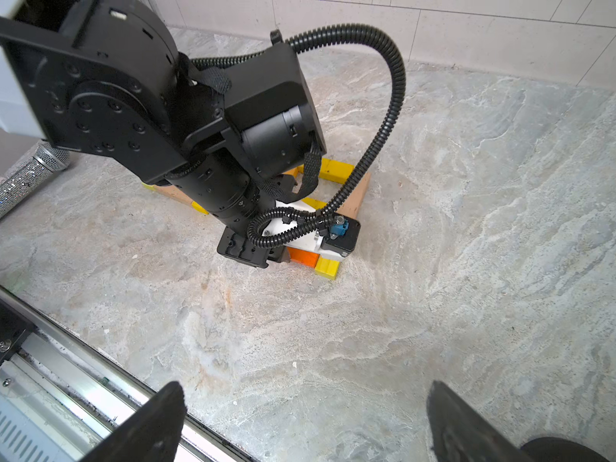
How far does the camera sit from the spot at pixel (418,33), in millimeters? around 551 millimeters
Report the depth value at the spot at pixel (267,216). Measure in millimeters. around 264 millimeters
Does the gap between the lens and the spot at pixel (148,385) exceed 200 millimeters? yes
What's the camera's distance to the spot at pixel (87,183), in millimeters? around 494 millimeters
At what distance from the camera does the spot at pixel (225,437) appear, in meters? around 0.285 meters
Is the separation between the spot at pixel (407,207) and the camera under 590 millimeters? yes
